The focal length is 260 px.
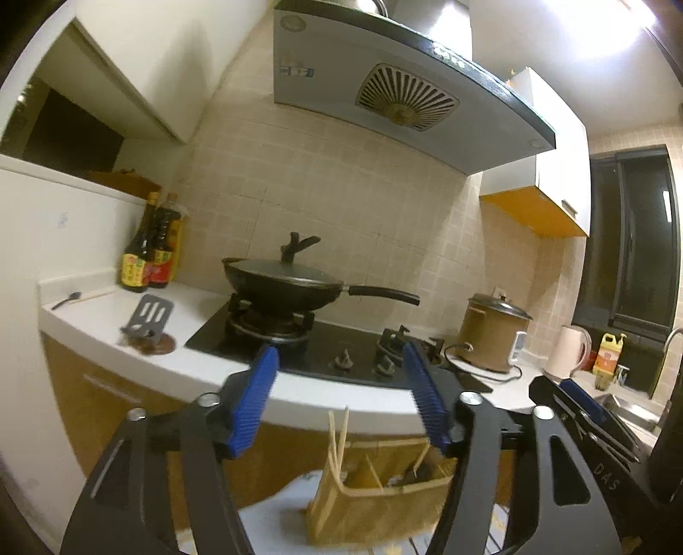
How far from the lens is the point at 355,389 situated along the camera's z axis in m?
0.46

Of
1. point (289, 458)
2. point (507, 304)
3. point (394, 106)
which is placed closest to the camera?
point (289, 458)

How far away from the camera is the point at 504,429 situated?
60mm

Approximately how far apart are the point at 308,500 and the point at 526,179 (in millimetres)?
1140

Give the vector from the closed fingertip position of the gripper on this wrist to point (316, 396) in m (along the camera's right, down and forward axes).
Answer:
(-0.040, 0.147, 0.263)

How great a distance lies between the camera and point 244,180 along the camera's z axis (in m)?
0.85

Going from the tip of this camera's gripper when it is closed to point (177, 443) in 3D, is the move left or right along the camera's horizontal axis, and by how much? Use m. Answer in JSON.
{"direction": "left", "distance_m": 0.048}

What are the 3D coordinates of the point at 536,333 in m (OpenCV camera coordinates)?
(1.031, 0.265, 1.089)

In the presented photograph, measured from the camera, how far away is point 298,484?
314 millimetres

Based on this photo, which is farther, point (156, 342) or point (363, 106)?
point (363, 106)

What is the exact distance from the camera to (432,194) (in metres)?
1.00

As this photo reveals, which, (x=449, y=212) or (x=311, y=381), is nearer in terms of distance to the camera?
(x=311, y=381)

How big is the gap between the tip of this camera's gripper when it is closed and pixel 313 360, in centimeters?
42.1

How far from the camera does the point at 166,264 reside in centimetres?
67.1

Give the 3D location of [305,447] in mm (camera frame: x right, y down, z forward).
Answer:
(-61, 282, 386)

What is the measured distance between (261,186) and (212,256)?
304 mm

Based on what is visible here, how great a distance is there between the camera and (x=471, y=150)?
83.0 cm

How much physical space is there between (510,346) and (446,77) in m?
0.86

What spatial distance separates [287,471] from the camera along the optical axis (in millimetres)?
390

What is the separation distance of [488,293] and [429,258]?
39.2 cm

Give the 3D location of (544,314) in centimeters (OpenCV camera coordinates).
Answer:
(106.2, 16.4, 106.8)

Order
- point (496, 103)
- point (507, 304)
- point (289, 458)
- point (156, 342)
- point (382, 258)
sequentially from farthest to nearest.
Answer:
point (382, 258)
point (507, 304)
point (496, 103)
point (289, 458)
point (156, 342)

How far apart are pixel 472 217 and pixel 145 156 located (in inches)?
55.21

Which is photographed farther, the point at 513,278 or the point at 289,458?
the point at 513,278

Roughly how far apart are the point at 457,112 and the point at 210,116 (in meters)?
0.89

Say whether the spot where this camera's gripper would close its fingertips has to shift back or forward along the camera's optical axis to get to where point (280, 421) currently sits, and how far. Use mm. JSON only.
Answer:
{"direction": "forward", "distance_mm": 228}

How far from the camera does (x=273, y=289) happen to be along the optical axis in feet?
1.76
